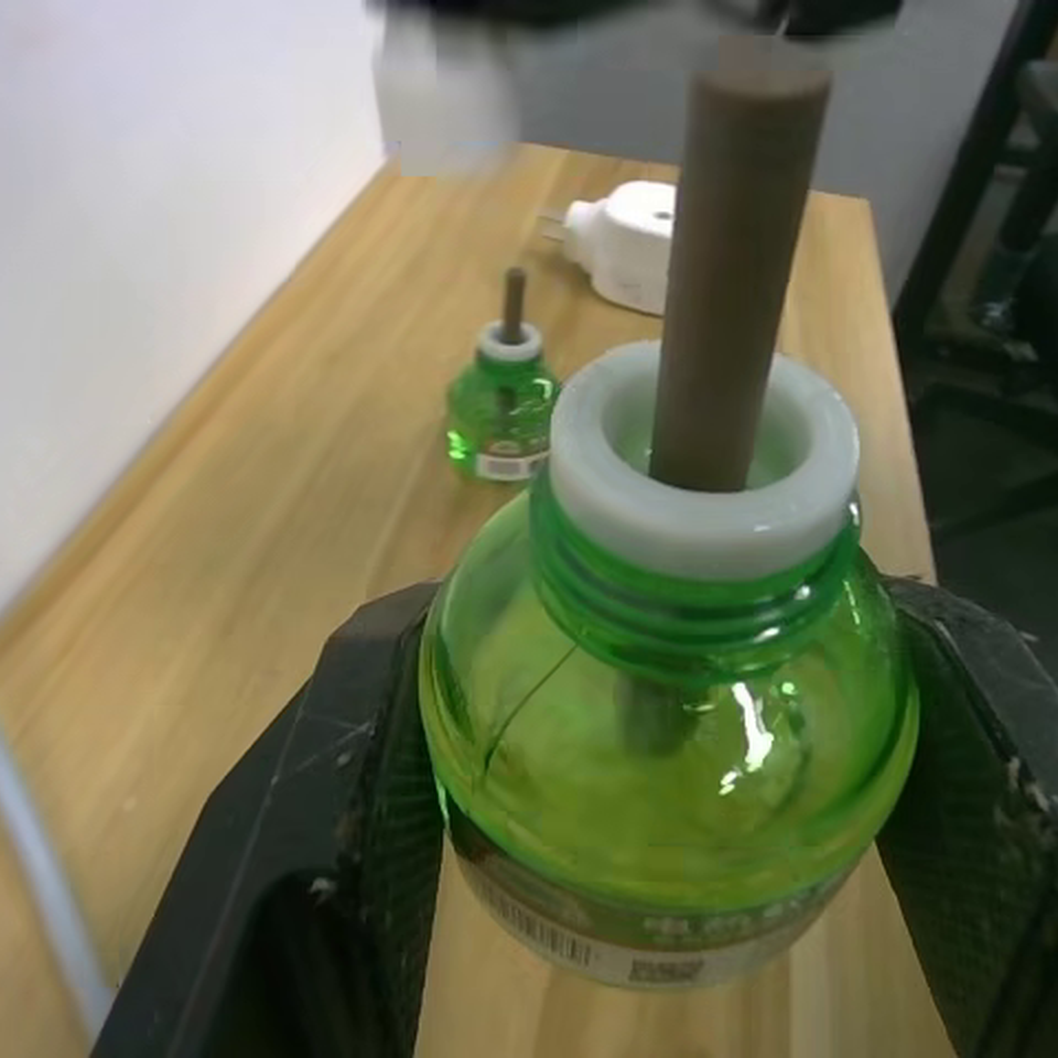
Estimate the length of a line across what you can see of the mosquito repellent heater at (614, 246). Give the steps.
Real span ≈ 5.2 cm
Endpoints: (609, 301), (620, 187)
Span in pixels = √((620 - 609)² + (301 - 187)²) = 115 px
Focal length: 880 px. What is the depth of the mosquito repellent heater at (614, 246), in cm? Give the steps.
Distance = focal length × real span / span in pixels = 880 × 5.2 / 115 = 39.8 cm
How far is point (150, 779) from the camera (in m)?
0.236
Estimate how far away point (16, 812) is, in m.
0.219
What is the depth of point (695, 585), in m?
0.060
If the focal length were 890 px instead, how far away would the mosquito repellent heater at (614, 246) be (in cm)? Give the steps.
Distance = focal length × real span / span in pixels = 890 × 5.2 / 115 = 40.2 cm
